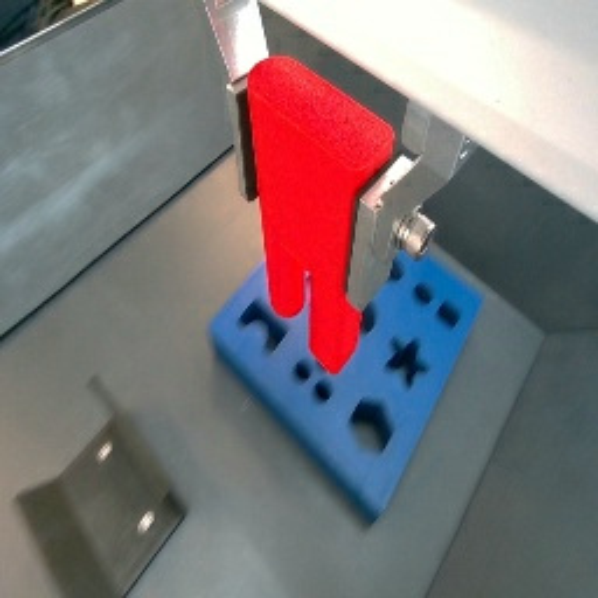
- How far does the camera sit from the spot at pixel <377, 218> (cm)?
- About 10 cm.
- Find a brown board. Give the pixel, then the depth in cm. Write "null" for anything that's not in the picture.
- null
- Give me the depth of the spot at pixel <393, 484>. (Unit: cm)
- About 34 cm.
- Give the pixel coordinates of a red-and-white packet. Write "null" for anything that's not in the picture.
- null
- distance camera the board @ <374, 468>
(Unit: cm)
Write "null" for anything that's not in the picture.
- About 34 cm.
